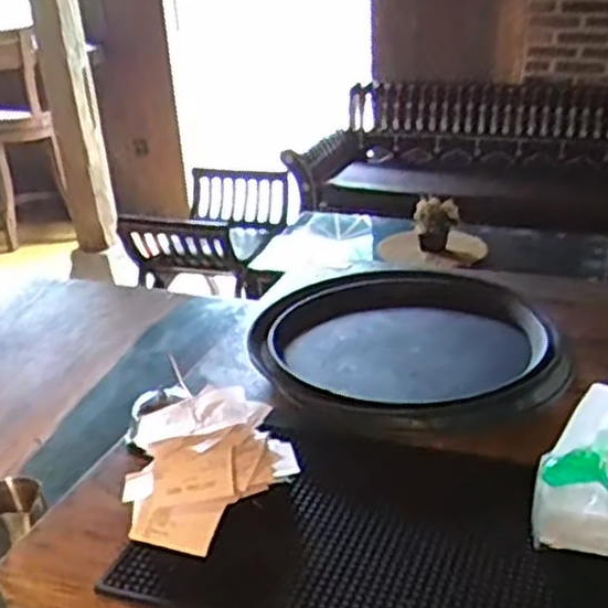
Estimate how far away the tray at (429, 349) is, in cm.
107.0
